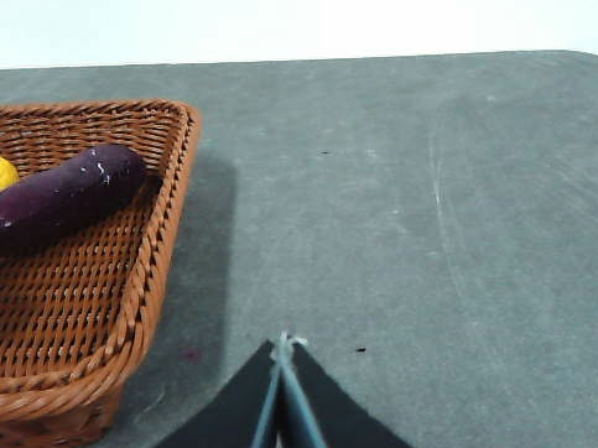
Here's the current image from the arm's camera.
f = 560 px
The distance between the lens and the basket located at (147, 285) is 23.8 cm.
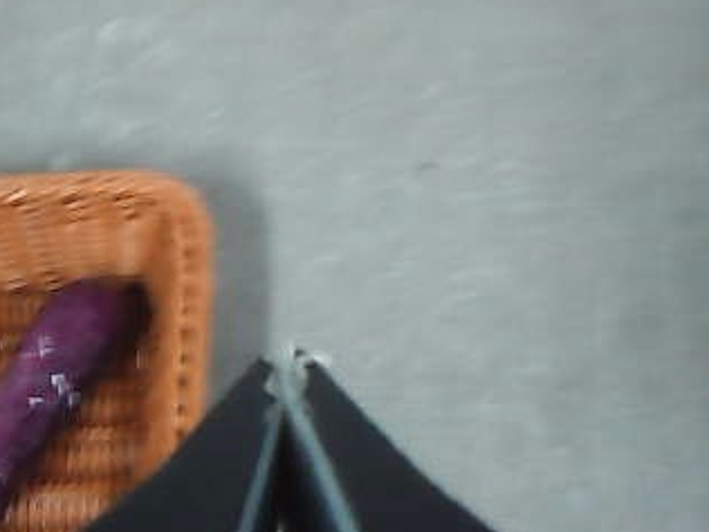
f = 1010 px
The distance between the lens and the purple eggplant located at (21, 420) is 39.8 cm.
